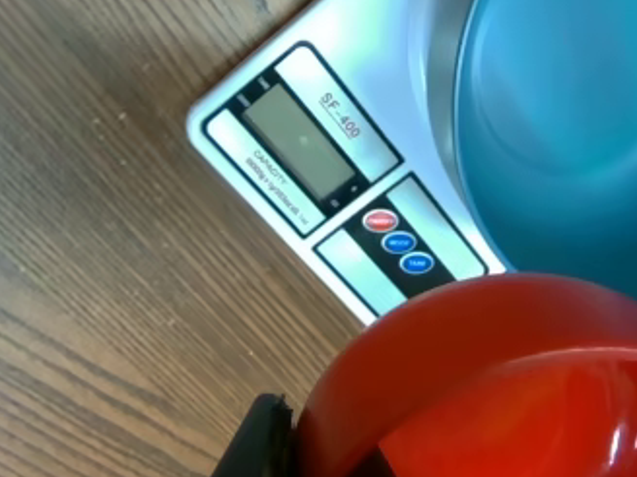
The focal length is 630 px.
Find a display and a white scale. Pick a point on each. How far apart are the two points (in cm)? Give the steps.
Display: at (278, 119), depth: about 25.4 cm
White scale: at (321, 128), depth: about 25.7 cm
Difference in the image plane: about 1.7 cm
Depth difference = 25.7 - 25.4 = 0.3 cm
Distance = sqrt(difference in the image plane^2 + depth difference^2) = sqrt(1.7^2 + 0.3^2) = 1.7 cm
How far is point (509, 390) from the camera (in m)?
0.096
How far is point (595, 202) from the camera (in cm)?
26.5
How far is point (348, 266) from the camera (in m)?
0.286
